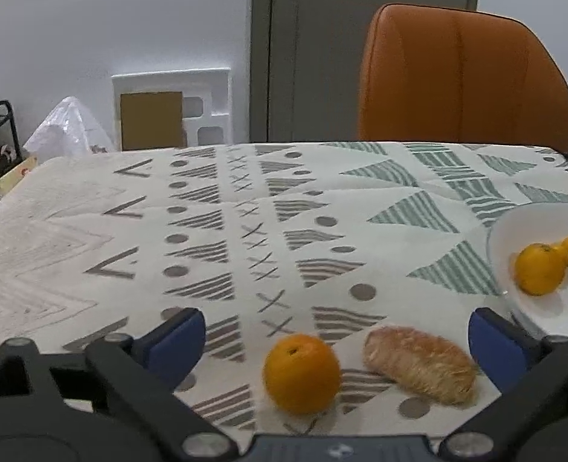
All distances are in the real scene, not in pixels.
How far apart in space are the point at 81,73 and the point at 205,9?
1.759 ft

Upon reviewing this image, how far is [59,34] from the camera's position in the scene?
1435 millimetres

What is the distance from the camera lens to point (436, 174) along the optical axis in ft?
1.479

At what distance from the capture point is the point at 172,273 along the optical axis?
0.316 m

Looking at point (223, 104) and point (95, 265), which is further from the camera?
point (223, 104)

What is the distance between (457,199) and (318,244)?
15.8 centimetres

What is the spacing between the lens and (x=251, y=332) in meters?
0.269

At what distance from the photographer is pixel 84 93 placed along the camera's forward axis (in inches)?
61.82

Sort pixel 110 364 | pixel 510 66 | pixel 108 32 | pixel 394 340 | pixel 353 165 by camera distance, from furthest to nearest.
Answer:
pixel 108 32
pixel 510 66
pixel 353 165
pixel 394 340
pixel 110 364

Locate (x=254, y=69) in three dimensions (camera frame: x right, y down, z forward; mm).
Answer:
(-121, -597, 1605)

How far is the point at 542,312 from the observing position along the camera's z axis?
0.904 feet

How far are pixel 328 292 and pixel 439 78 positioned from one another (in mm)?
595

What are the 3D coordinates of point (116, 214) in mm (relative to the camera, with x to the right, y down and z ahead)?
(-151, -13, 387)

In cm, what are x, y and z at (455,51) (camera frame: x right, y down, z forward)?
(31.4, -33.3, 74.5)

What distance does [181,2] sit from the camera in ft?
4.736

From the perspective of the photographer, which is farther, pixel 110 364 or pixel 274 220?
pixel 274 220

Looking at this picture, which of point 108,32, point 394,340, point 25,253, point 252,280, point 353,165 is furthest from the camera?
point 108,32

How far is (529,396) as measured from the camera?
68 millimetres

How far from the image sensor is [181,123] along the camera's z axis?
1.634 m

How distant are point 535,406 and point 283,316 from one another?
0.220m

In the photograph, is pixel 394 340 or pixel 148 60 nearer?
pixel 394 340

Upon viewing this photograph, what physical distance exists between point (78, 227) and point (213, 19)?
53.38 inches

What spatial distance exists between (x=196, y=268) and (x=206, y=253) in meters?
0.021
